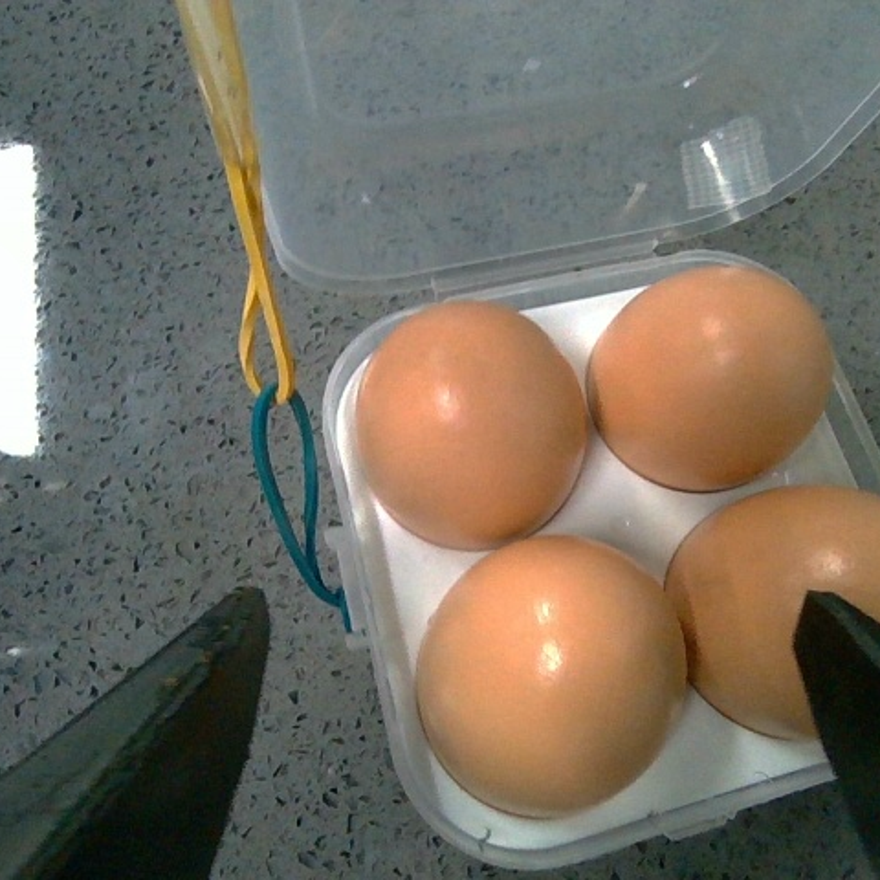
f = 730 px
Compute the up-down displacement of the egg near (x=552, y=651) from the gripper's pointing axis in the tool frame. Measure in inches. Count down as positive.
0.2
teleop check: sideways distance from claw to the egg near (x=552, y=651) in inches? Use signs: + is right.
0.2
